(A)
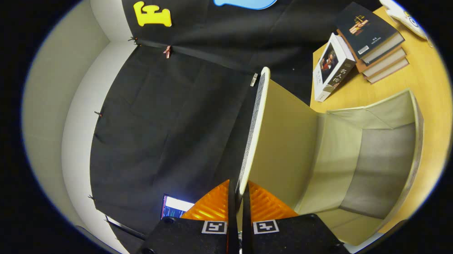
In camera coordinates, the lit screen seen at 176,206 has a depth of 29.5 inches.
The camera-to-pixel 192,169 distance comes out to 37.9 inches.
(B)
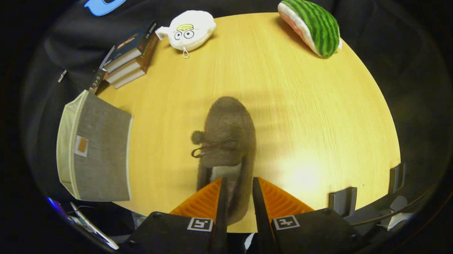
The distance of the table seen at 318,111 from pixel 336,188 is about 6.8 inches.
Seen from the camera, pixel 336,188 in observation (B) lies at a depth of 7.3 inches.
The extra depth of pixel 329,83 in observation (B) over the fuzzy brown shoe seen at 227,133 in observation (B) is 2.1 inches.
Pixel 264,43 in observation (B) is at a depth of 13.6 inches.
